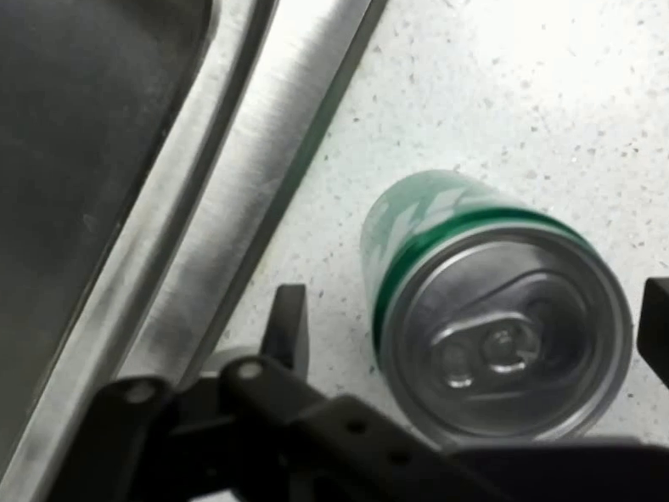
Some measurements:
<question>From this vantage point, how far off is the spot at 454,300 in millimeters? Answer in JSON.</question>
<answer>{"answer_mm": 145}</answer>
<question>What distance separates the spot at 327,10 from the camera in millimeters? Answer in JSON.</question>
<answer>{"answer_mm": 211}</answer>
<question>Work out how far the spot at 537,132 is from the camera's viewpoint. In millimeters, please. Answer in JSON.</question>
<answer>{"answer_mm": 241}</answer>
